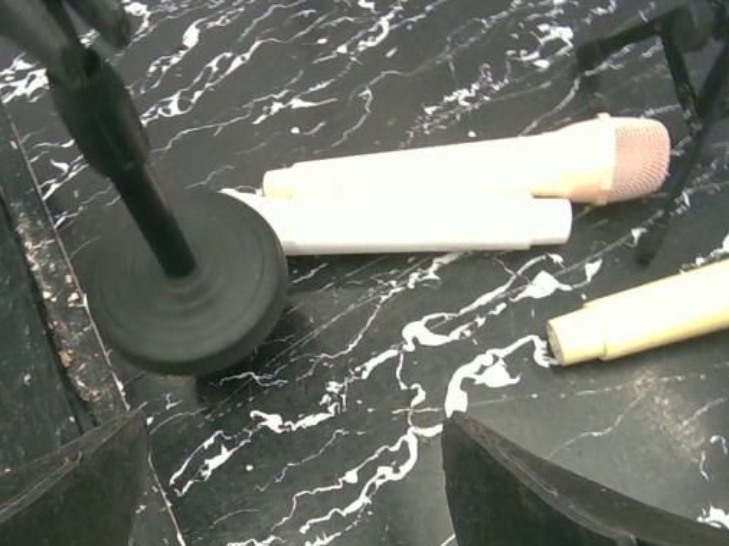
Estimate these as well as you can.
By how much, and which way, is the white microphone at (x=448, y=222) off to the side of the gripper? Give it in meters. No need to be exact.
0.09 meters right

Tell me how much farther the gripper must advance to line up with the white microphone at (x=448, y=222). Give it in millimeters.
187 millimeters

